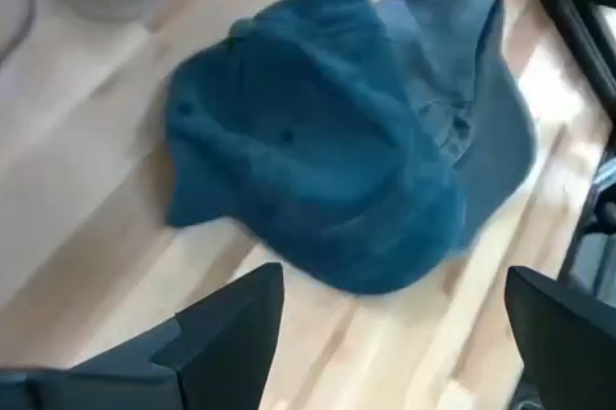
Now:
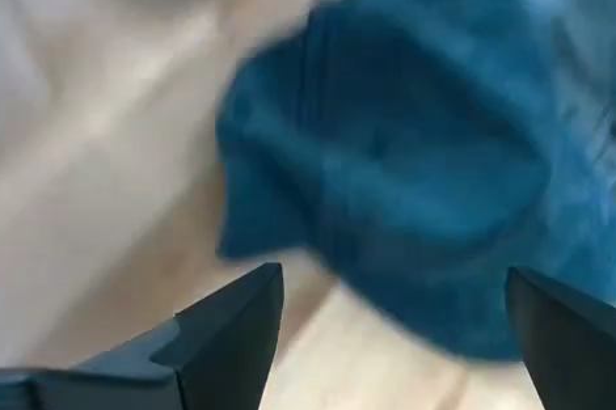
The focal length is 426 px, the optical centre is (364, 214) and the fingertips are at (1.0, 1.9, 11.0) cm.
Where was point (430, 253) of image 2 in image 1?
[325, 214]
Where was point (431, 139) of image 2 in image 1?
[325, 132]
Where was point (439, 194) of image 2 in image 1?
[331, 172]
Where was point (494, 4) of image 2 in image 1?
[367, 34]
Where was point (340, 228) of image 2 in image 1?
[261, 200]
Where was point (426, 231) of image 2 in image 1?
[323, 198]
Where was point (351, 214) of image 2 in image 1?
[270, 189]
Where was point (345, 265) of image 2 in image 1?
[264, 226]
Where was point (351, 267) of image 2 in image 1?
[269, 228]
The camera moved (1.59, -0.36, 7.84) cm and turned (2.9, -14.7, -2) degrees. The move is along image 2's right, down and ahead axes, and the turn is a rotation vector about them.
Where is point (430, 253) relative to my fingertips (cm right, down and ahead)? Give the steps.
Same point in image 1: (325, 214)
Lens distortion: small
With the camera's turn undone = (325, 214) rotated by (-2.9, 14.7, 2) degrees = (435, 236)
Parallax in y = 236 − 253 = -17 px
Pixels from centre = 236 − 214 = 22 px
Depth = (focal length × move down − pixels from centre × move ahead) / parallax = (426 × (-0.36) − 22 × 7.84) / (-17) = (-153.36 − 172.48) / (-17) = -325.84 / (-17) = 19.2 cm
Right of the camera = (x − centre x) × depth / focal length = (430 − 364) × 19.2 / 426 = 3.0 cm
Down from the camera = (y − centre y) × depth / focal length = (253 − 214) × 19.2 / 426 = 1.8 cm
Offset = (right, down, depth) − fingertips = (3.0, 1.8, 19.2) − (1.0, 1.9, 11.0) = (2.0, -0.1, 8.2) cm
Would the fingertips close on that exact spot? no
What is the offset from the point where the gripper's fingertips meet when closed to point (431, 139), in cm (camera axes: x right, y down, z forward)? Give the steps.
Same point in image 1: (325, 132)
Lens distortion: small, but there's too little parallax to triangulate reliably
Estimated depth ≈ 19.5 cm
Right of the camera = (x − centre x) × depth / focal length = (431 − 364) × 19.5 / 426 = 3.1 cm
Down from the camera = (y − centre y) × depth / focal length = (139 − 214) × 19.5 / 426 = -3.4 cm
Offset = (right, down, depth) − fingertips = (3.1, -3.4, 19.5) − (1.0, 1.9, 11.0) = (2.1, -5.3, 8.5) cm
Would the fingertips close on that exact spot? no
